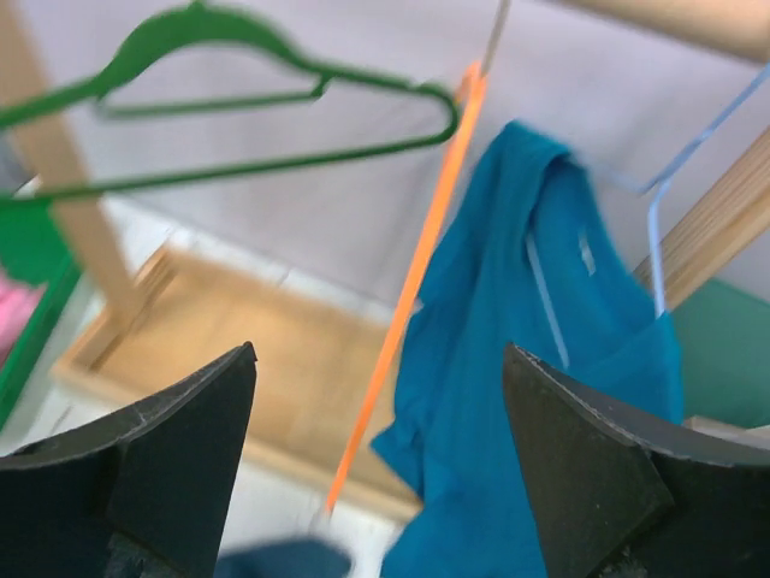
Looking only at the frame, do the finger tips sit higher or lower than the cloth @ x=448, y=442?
higher

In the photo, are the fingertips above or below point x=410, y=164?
below

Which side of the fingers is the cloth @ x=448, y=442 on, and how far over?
right: 7.7cm

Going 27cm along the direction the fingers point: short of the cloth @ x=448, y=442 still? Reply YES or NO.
NO

